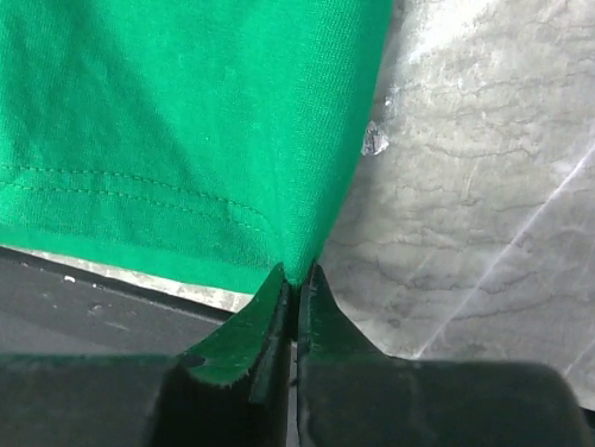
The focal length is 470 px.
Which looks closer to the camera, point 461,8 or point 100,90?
point 461,8

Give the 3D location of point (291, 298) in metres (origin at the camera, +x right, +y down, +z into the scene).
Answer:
(-0.001, 0.019, 0.116)

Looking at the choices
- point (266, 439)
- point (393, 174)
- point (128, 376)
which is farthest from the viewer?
point (393, 174)

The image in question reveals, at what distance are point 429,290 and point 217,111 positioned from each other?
0.268 ft

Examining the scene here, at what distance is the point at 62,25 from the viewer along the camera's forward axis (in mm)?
136

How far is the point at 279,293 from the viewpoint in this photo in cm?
11.7

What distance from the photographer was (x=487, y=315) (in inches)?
5.31

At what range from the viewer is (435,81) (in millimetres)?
113

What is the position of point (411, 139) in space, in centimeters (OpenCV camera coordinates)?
(3.0, -2.2, 12.2)

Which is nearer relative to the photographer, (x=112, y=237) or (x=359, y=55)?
(x=359, y=55)

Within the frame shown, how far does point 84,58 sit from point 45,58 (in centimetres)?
1.1

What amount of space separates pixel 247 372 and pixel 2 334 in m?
0.225

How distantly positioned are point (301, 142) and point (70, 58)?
76 mm

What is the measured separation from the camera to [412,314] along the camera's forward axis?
0.474 ft

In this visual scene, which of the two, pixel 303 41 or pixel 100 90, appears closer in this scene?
pixel 303 41

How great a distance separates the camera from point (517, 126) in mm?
110

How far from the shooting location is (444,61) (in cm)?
11.1

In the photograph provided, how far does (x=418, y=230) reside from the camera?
132mm

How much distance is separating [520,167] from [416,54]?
38mm

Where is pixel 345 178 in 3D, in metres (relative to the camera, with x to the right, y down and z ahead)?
(0.013, -0.012, 0.127)

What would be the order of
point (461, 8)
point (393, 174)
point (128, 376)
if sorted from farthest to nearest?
point (393, 174) > point (461, 8) > point (128, 376)

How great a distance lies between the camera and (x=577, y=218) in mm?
114
